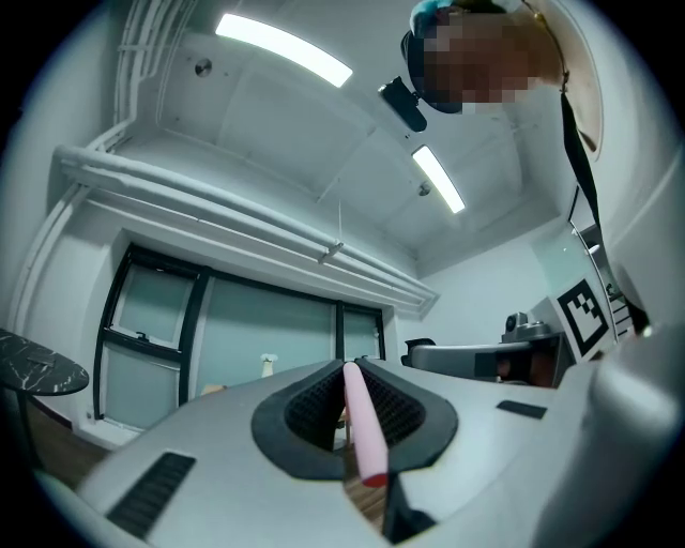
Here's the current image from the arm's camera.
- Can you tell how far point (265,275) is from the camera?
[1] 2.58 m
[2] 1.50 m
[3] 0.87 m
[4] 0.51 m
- [2]
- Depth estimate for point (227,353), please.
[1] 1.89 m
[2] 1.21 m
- [2]
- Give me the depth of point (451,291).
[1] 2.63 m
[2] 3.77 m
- [1]
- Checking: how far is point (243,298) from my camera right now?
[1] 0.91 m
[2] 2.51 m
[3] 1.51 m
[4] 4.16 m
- [3]
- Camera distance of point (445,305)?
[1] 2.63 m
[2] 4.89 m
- [1]
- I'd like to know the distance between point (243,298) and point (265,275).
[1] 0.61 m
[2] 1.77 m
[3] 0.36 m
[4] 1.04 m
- [3]
